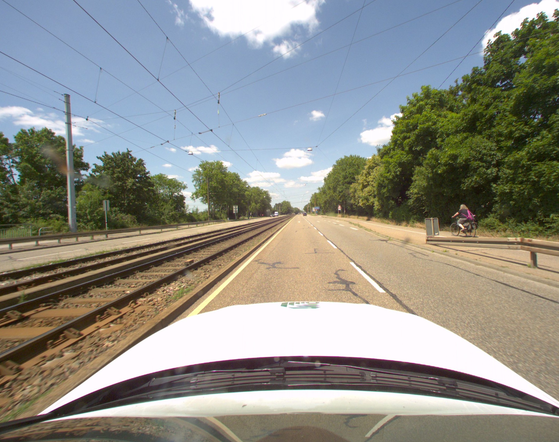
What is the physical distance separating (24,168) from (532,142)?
3614 cm

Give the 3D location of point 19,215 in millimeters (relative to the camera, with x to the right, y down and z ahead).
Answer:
(-22150, -540, 22162)

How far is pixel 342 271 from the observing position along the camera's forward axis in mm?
6323

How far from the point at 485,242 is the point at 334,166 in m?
66.8

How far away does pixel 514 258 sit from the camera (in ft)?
21.8

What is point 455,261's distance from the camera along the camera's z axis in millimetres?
7048

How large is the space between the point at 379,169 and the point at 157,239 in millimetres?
31210

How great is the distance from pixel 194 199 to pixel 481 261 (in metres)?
67.8

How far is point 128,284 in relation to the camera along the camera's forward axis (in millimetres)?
5931

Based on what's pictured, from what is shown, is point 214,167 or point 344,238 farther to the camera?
point 214,167

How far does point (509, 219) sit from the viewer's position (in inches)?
415

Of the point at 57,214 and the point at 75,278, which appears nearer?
the point at 75,278

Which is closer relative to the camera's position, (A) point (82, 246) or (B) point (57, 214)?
(A) point (82, 246)

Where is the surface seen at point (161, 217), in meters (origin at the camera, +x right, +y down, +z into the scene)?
(-19.41, -0.61, 41.27)

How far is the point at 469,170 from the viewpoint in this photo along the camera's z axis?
11.9 m

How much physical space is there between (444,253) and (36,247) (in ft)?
75.2

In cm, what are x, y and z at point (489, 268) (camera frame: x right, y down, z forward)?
(569, 126, 602)

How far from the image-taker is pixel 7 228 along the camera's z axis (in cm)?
2150

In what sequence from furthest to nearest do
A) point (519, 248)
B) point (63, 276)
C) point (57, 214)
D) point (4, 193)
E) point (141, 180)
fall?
point (141, 180)
point (57, 214)
point (4, 193)
point (63, 276)
point (519, 248)

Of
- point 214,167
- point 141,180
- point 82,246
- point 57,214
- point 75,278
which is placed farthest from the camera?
point 214,167

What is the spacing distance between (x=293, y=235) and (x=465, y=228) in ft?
33.7

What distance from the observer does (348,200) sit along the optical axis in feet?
168

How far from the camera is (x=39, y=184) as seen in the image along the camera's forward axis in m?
25.3
